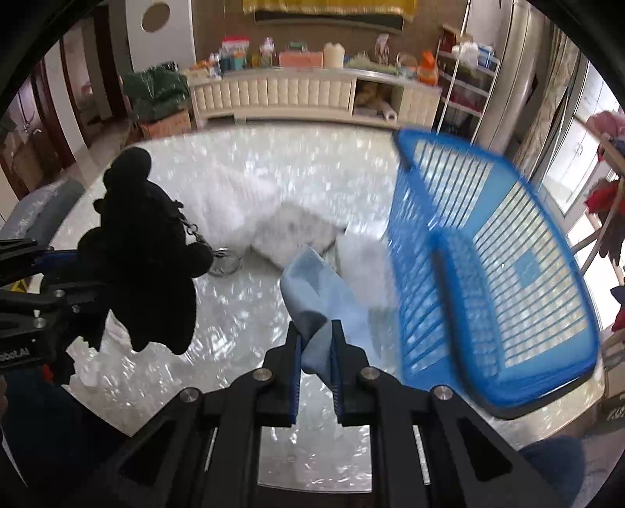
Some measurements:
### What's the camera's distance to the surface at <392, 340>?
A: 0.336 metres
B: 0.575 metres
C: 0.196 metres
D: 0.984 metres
C

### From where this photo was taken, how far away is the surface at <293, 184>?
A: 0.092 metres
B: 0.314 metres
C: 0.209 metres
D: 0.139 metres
B

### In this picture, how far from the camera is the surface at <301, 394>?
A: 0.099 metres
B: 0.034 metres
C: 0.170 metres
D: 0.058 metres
C

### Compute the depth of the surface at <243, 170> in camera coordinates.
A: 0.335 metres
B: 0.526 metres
A

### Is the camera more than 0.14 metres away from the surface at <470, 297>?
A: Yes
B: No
A

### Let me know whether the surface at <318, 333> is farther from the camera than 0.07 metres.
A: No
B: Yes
B

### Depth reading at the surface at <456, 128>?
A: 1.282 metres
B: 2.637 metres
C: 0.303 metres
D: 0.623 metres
A

